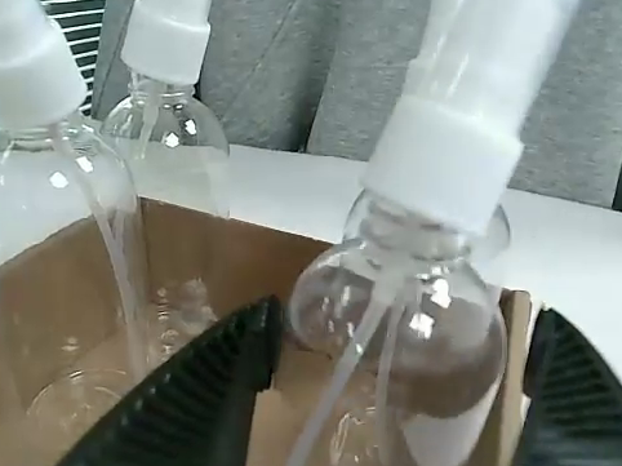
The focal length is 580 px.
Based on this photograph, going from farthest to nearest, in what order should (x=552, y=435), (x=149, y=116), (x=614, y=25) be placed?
(x=614, y=25), (x=149, y=116), (x=552, y=435)

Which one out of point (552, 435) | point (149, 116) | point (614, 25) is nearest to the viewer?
point (552, 435)

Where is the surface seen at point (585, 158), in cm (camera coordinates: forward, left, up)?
(35.0, -16.3, 4.4)

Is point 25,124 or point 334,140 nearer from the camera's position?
point 25,124

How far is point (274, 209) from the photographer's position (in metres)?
0.37

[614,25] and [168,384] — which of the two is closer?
[168,384]

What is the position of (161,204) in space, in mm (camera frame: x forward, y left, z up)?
(192, 49, 9)

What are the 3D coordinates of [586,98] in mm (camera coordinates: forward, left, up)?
(335, -156, 76)

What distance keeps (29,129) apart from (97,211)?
0.03m

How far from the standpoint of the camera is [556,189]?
0.37 m

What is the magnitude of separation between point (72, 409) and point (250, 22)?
277 mm

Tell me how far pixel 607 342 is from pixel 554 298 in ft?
0.12

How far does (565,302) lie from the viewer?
29.9 cm

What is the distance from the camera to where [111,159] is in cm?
14.9

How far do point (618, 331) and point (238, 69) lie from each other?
10.93 inches

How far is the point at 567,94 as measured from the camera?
0.34 m

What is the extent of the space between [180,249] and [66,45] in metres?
0.09

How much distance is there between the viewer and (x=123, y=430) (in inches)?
3.55

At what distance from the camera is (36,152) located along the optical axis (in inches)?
5.35

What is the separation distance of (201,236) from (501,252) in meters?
0.20

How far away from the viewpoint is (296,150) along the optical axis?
43.2 cm

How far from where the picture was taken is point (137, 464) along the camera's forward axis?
3.36 inches

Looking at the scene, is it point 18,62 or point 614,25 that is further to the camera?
point 614,25
